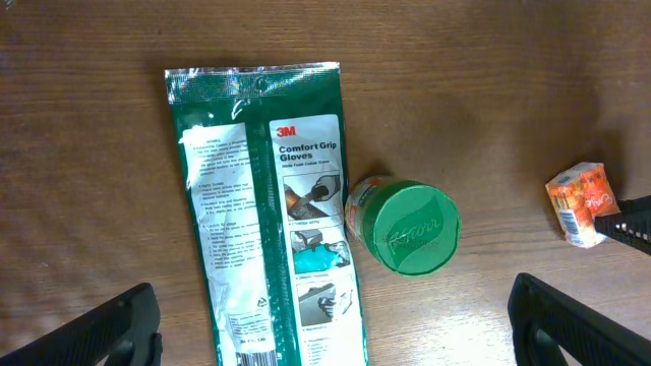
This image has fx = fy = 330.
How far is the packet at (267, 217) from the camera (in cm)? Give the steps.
True span ≈ 12.4 cm
Opposite edges: (194, 224), (341, 210)
Span in pixels = √((341 − 194)² + (224 − 210)²) = 148 px
Depth = focal length × true span / span in pixels = 330 × 12.4 / 148 = 27.6 cm
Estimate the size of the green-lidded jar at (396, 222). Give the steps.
True span ≈ 9.0 cm
Opposite edges: (346, 206), (457, 243)
Span in pixels = √((457 − 346)² + (243 − 206)²) = 117 px
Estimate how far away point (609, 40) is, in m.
0.335
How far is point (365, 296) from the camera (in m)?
0.316
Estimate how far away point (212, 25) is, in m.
0.270
